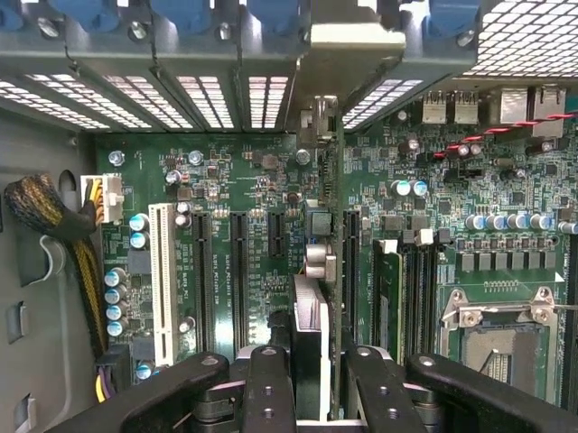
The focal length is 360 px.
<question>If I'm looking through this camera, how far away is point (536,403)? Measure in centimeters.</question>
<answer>8 cm.</answer>
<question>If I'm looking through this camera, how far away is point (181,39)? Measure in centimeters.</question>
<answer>8 cm.</answer>
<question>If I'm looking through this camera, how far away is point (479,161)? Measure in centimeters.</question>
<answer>21 cm.</answer>
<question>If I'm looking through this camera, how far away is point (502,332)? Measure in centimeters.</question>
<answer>21 cm.</answer>
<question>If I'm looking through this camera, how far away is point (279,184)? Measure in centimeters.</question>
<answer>20 cm.</answer>
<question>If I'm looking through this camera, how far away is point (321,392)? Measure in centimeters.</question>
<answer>12 cm.</answer>
